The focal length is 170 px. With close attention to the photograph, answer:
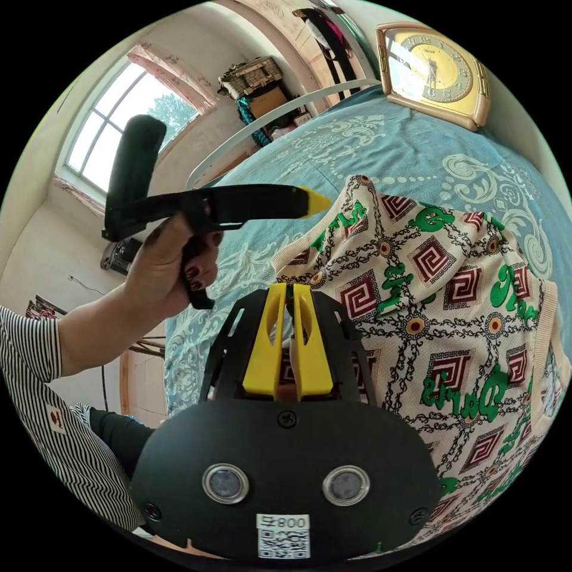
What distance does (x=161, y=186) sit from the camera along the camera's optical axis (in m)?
2.127

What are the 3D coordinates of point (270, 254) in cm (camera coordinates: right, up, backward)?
(-2.4, 6.0, -26.2)

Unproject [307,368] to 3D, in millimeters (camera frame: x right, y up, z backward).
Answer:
(10, -32, -67)

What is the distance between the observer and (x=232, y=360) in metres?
0.068

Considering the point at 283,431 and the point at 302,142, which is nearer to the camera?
the point at 283,431

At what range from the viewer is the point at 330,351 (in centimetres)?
7.3

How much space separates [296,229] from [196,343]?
26.5cm

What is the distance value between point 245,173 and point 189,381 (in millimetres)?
592

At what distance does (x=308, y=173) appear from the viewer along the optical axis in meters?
0.296

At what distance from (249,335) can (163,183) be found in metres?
3.522

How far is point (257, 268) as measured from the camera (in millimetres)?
265

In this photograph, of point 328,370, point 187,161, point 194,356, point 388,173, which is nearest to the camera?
point 328,370

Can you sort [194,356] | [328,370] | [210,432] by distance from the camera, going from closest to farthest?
[210,432] → [328,370] → [194,356]

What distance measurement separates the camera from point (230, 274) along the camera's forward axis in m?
0.292

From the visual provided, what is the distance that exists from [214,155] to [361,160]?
0.554m

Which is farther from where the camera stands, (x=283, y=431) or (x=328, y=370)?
(x=328, y=370)

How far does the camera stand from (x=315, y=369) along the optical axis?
66 mm

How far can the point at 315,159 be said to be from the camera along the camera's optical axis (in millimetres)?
307

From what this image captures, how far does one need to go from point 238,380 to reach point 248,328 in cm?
2.8

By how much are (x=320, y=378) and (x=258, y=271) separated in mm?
218

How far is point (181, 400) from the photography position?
245mm

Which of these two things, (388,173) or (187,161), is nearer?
(388,173)

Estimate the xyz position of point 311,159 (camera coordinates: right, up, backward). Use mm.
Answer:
(61, 308, -313)
